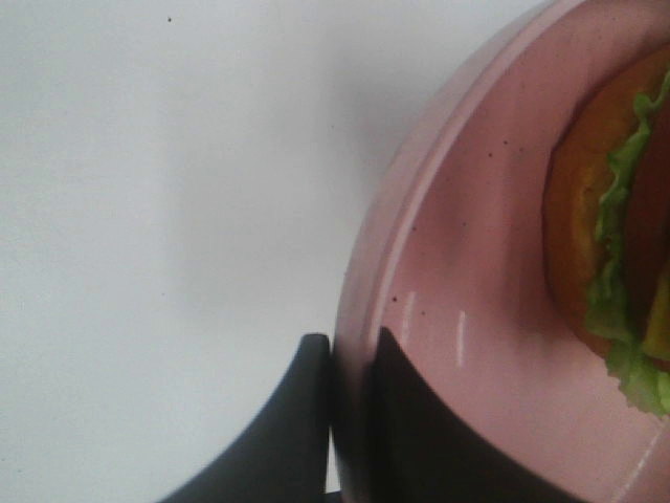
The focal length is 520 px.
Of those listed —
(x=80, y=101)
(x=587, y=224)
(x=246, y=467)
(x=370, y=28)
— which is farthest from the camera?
(x=370, y=28)

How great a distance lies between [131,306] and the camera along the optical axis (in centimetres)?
22.7

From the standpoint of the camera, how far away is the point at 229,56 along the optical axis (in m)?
0.225

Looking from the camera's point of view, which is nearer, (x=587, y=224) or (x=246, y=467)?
(x=246, y=467)

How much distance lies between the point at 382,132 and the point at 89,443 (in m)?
0.191

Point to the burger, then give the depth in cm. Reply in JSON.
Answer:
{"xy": [586, 210], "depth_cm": 13.4}

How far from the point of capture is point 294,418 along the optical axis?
0.079 m

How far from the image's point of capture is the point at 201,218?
23.0 centimetres

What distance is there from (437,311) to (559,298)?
3.7 cm

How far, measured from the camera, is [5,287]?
212mm

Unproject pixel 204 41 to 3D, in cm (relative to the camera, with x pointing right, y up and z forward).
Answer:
(-5.5, 8.0, 22.1)

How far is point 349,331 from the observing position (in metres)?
0.100

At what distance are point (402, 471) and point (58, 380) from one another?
202 millimetres

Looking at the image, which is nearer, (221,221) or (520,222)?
(520,222)

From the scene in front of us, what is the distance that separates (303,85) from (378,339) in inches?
6.47

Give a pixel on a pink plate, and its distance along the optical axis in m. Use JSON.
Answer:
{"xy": [471, 263], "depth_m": 0.135}

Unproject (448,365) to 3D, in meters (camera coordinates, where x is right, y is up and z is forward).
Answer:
(0.029, -0.034, 0.135)

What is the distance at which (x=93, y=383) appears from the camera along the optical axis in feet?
0.742

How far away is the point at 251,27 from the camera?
22.6cm
